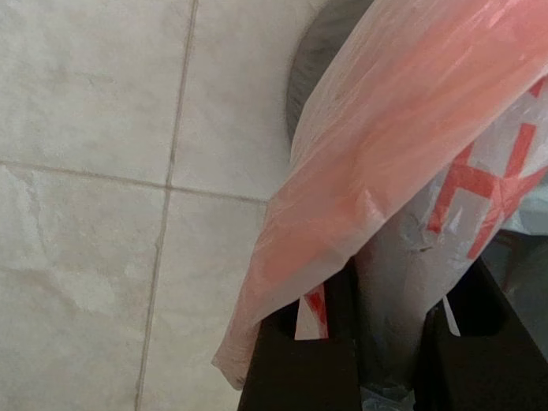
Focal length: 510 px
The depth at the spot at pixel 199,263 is 39.0 cm.
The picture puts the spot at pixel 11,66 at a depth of 33.4 cm.
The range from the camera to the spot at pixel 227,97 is 35.3 cm.
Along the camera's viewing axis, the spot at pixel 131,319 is 40.0 cm out.
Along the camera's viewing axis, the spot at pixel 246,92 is 35.2 cm out.
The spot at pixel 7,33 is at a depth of 32.7 cm.
